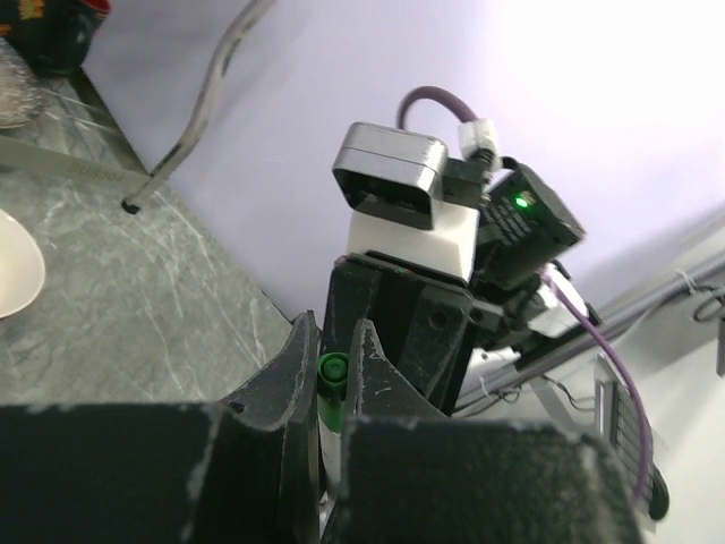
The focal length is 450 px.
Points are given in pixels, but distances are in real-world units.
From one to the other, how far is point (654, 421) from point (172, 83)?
3.539 feet

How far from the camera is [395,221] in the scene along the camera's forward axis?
7.89 inches

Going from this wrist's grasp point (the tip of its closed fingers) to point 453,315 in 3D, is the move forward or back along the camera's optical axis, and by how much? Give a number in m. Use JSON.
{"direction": "forward", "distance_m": 0.029}

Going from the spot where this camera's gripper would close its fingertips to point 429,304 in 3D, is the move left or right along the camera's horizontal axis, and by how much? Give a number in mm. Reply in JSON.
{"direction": "right", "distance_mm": 34}

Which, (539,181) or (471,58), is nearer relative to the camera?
(539,181)

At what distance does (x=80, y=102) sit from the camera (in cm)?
57.0

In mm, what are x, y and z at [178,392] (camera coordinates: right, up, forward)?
(-195, -126, 472)

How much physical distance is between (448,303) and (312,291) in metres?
0.61

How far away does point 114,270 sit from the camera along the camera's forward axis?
1.633 feet

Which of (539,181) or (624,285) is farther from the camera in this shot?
(624,285)

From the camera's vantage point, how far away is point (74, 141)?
1.775ft

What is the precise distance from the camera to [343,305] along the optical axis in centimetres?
19.1

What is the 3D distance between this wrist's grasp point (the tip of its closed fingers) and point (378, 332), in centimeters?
5.5

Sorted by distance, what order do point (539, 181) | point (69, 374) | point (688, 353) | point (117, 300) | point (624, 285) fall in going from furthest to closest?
point (688, 353) → point (624, 285) → point (117, 300) → point (69, 374) → point (539, 181)

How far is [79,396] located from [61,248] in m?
0.17

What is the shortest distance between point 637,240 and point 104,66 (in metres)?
0.89

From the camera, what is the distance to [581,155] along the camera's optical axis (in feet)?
2.18

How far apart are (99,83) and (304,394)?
0.80m

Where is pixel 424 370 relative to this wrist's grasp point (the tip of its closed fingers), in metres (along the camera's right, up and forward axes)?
(0.032, -0.021, 0.032)

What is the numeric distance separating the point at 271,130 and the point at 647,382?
0.84 meters

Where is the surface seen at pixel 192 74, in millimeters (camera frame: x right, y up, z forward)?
(-259, 308, 674)

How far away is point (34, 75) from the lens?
52.3 centimetres

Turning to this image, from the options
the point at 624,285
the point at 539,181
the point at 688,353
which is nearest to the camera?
the point at 539,181

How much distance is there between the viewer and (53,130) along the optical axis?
517 millimetres

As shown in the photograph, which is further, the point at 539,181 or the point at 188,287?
the point at 188,287

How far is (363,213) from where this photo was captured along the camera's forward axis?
0.21 m

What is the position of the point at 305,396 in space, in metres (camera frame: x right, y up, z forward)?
(-0.010, -0.023, 0.083)
